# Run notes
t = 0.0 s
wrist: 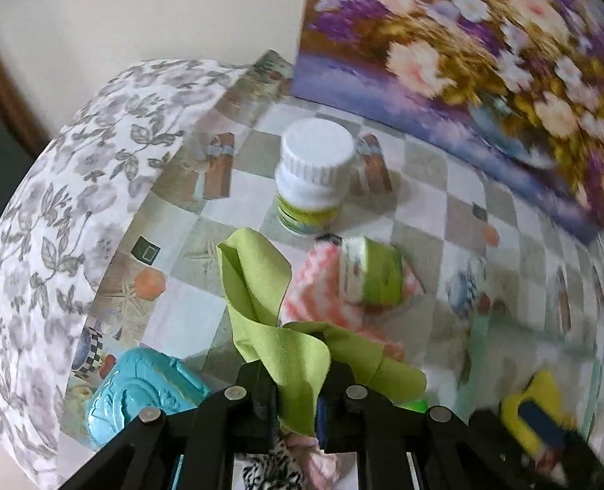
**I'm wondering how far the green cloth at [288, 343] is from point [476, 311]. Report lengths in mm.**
241

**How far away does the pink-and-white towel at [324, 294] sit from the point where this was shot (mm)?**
191

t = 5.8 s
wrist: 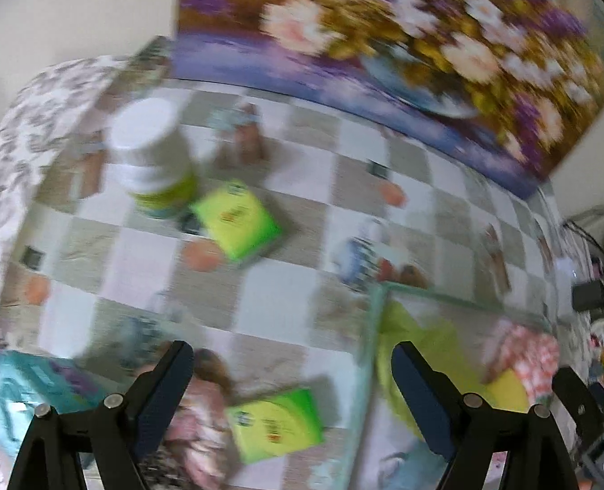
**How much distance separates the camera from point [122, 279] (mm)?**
197

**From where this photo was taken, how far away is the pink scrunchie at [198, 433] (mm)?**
153

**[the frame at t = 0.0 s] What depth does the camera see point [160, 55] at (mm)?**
399

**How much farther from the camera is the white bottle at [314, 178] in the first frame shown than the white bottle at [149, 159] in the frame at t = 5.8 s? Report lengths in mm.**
32

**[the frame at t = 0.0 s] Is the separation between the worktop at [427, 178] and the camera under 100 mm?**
No

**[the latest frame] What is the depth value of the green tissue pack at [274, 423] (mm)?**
163

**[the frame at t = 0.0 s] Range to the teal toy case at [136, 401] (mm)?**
111

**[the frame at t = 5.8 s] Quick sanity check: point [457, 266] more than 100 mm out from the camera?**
Yes

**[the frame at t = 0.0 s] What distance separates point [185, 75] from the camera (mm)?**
372

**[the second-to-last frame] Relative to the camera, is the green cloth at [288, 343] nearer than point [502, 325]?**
Yes

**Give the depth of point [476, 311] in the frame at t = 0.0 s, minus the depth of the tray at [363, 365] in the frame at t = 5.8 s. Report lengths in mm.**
48

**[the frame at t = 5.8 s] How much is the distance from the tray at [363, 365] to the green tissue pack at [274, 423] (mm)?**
81

